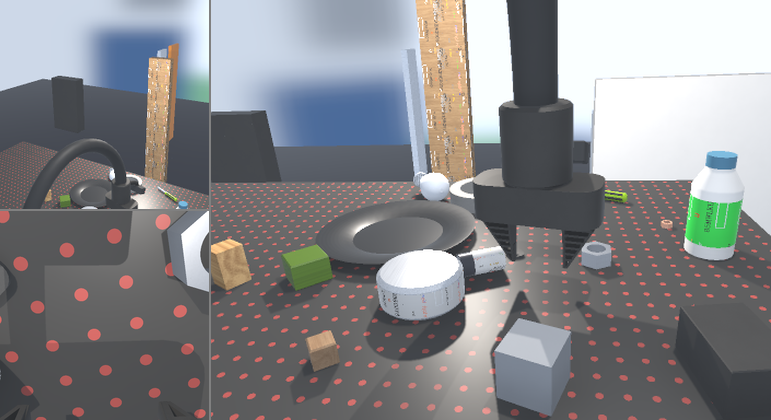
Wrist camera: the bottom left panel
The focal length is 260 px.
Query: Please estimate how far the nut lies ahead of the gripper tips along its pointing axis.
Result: 0.7 centimetres.
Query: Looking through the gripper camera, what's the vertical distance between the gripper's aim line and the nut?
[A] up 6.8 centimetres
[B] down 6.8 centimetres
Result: A
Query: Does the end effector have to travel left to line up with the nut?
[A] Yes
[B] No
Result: B
